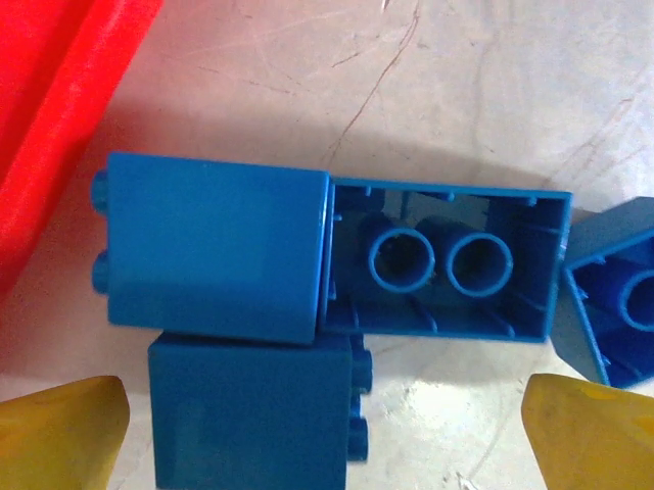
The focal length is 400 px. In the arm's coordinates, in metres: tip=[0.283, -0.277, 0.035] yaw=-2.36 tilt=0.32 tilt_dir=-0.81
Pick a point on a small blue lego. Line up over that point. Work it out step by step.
Small blue lego: pixel (603, 332)
Going straight down, the gripper lands at: (324, 398)
Error right in the picture ≈ 0.066 m
Error up in the picture ≈ 0.015 m
Picture right, in the arm's axes = (cos(yaw), sin(yaw)) = (cos(-2.36), sin(-2.36)) = (-0.710, -0.704)
Picture up, in the arm's axes = (-sin(yaw), cos(yaw)) = (0.704, -0.710)
Move = error right * picture right + error up * picture up = 0.066 * (-0.710, -0.704) + 0.015 * (0.704, -0.710) = (-0.036, -0.057) m
Goal = tip + move = (0.283, -0.277) + (-0.036, -0.057) = (0.247, -0.334) m
Distance to move = sqrt((-0.036)^2 + (-0.057)^2) = 0.067 m
Already lined up (within 0.02 m)? 0.067 >= 0.02, so no
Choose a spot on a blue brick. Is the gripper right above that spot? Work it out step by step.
Blue brick: pixel (250, 415)
Going straight down, the gripper lands at: (324, 398)
Error right in the picture ≈ -0.015 m
Error up in the picture ≈ 0.005 m (as if seen from straight overhead; perspective puts the point's pixel below the landing spot)
Picture right, in the arm's axes = (cos(yaw), sin(yaw)) = (cos(-2.36), sin(-2.36)) = (-0.710, -0.704)
Picture up, in the arm's axes = (-sin(yaw), cos(yaw)) = (0.704, -0.710)
Move = error right * picture right + error up * picture up = -0.015 * (-0.710, -0.704) + 0.005 * (0.704, -0.710) = (0.014, 0.007) m
Goal = tip + move = (0.283, -0.277) + (0.014, 0.007) = (0.297, -0.270) m
Distance to move = sqrt(0.014^2 + 0.007^2) = 0.016 m
Lined up (within 0.02 m)? 0.016 < 0.02, so yes
